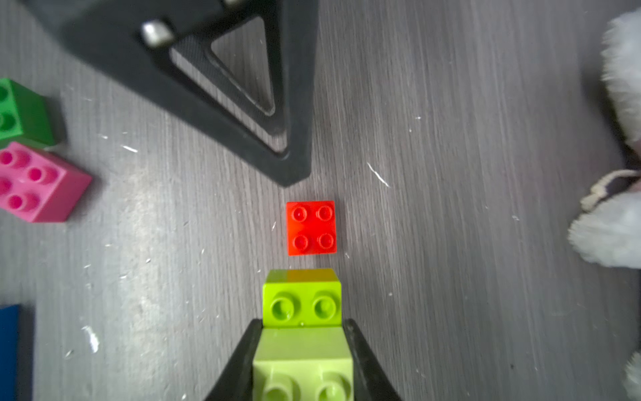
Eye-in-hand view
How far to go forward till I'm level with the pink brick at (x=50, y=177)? 5.3 cm.
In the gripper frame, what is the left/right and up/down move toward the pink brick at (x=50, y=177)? Left: 14.5 cm; up: 4.4 cm.
